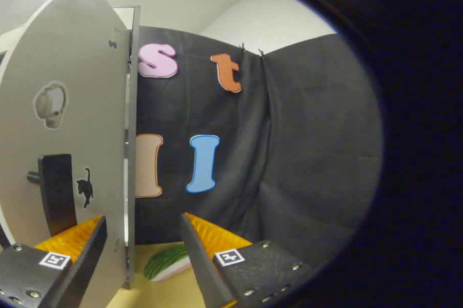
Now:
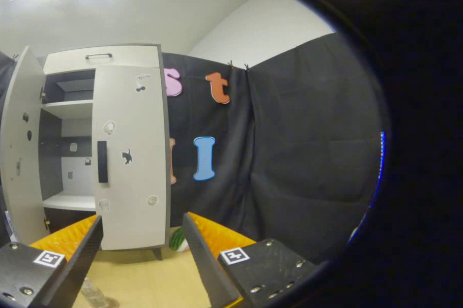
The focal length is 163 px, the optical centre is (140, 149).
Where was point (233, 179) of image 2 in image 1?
[238, 192]
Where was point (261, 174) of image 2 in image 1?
[273, 187]
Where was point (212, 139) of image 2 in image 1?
[215, 138]
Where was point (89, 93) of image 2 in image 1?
hidden
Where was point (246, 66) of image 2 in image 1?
[260, 51]
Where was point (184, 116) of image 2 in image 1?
[180, 106]
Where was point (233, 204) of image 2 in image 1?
[233, 221]
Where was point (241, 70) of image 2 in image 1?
[255, 55]
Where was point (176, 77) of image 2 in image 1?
[171, 55]
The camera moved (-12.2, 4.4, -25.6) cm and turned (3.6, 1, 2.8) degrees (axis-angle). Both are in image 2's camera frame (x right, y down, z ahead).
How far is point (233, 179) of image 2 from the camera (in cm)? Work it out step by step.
In image 1: (238, 192)
Lens distortion: too large to triangulate
Estimated depth ≈ 99.1 cm
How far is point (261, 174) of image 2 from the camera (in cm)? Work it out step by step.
In image 1: (273, 187)
Lens distortion: too large to triangulate
Estimated depth ≈ 91.6 cm
